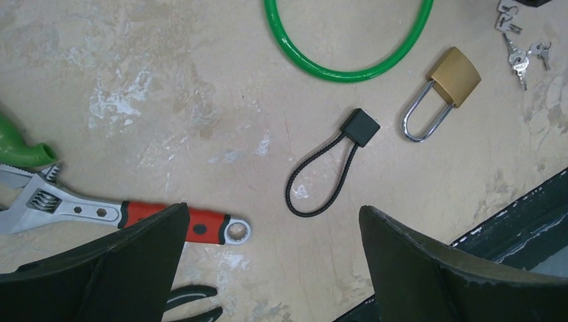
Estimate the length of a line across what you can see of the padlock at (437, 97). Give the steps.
Real span ≈ 11.2 cm
Edge pixels: (406, 136), (468, 60)
Span in pixels = √((468 - 406)² + (136 - 60)²) = 98 px
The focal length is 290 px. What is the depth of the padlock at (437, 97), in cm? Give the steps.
Distance from the camera = focal length · real span / span in pixels = 290 · 11.2 / 98 = 33.1 cm
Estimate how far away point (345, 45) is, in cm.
31.6
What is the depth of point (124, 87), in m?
0.278
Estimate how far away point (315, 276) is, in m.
0.361
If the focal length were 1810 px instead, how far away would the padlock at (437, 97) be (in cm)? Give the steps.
Distance from the camera = focal length · real span / span in pixels = 1810 · 11.2 / 98 = 206.9 cm
